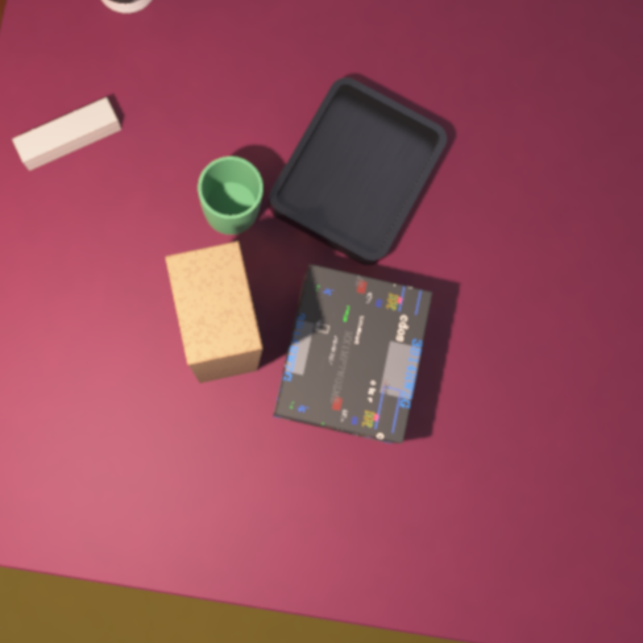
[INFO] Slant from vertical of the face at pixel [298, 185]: 90 degrees
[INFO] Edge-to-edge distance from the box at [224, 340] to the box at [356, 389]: 2.4 cm
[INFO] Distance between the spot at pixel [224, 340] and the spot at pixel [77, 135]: 29.4 cm
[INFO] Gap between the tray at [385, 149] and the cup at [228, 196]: 0.9 cm
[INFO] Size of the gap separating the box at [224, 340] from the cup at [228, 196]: 4.9 cm
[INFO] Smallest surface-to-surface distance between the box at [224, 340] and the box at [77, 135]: 17.5 cm
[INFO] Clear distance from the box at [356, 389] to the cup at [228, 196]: 6.8 cm
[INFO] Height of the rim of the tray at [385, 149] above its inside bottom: 1.7 cm
